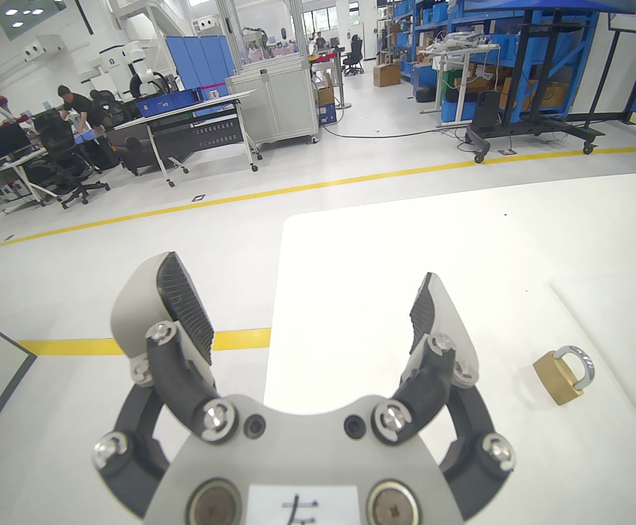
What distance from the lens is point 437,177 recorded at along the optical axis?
2.044 meters

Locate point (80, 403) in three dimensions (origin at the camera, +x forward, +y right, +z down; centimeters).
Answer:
(110.1, -115.7, 70.9)

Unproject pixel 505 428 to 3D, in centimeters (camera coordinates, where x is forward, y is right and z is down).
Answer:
(21.1, 18.7, 15.8)

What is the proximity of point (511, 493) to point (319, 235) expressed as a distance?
402mm

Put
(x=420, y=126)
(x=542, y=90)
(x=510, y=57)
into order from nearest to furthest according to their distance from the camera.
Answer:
1. (x=542, y=90)
2. (x=510, y=57)
3. (x=420, y=126)

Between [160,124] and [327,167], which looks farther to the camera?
[160,124]

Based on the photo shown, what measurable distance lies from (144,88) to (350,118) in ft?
9.980

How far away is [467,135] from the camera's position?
240.9cm

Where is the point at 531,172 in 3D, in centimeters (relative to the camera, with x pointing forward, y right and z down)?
(183.4, 182.2, -74.7)

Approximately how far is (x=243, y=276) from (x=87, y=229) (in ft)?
7.357

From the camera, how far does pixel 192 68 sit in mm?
5030

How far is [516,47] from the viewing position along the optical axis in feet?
6.493

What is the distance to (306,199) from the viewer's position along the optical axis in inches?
84.16

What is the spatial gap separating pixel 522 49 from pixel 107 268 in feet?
12.459

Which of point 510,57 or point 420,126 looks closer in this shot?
point 510,57

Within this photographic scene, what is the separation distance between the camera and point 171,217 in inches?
91.65

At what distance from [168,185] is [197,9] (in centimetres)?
530.6

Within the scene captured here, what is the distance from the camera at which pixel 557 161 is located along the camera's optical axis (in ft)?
6.160

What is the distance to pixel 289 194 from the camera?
224.9 cm

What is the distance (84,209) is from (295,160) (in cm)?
282.9

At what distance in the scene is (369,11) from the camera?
5872 millimetres

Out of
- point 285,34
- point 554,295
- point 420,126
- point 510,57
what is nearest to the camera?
point 554,295
